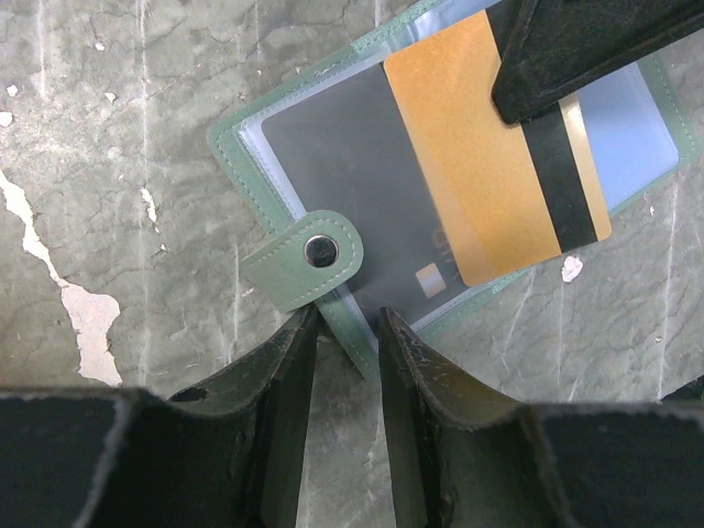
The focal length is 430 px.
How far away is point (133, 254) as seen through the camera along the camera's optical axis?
0.460 feet

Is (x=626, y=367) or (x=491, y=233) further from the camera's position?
(x=626, y=367)

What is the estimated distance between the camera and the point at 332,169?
0.144 meters

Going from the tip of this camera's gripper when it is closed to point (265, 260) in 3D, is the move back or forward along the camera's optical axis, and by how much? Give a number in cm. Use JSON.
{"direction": "back", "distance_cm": 2.2}

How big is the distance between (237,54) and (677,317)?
205 millimetres

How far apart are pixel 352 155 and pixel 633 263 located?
126mm

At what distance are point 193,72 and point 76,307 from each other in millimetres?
85

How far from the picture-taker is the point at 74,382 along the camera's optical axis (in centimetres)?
14.1

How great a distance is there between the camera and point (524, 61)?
12.5cm

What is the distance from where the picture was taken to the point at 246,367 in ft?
0.301

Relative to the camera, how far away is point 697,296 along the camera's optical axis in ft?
0.608

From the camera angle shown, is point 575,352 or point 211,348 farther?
point 575,352

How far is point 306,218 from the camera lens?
120 millimetres

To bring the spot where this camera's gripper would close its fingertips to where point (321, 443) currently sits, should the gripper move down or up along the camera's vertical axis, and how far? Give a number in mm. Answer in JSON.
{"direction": "down", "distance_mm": 47}

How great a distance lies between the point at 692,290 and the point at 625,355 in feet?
0.137

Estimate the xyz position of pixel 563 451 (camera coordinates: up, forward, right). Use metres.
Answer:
(-0.013, 0.031, 0.015)

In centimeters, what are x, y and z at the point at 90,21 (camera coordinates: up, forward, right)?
(7.6, 13.1, -8.0)

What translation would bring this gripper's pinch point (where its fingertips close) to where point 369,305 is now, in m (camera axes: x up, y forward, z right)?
(0.005, 0.001, 0.005)

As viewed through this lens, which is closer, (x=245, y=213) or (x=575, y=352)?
(x=245, y=213)

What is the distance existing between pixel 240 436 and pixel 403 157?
115mm

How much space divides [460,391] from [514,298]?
0.326 feet

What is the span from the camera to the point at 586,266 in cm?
17.3

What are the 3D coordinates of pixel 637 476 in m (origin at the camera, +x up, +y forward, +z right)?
(-0.015, 0.030, 0.020)

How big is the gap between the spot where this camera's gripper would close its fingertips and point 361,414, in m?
0.038

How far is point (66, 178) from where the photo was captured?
134mm
